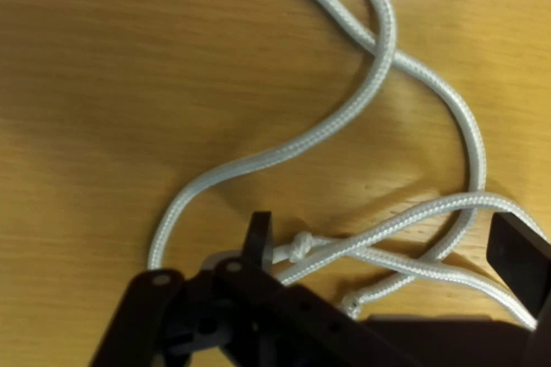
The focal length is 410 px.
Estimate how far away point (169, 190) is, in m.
0.171
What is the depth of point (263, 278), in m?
0.110
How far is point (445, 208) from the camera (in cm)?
17.3
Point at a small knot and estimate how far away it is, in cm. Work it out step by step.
Position in the image: (302, 243)
Edge pixels: (290, 261), (309, 233)
Apparent span = √((309 − 290)² + (261 − 233)²) = 34 px
Real span ≈ 1.5 cm
Depth = focal length × real span ÷ apparent span = 410 × 1.5 ÷ 34 = 18.1 cm
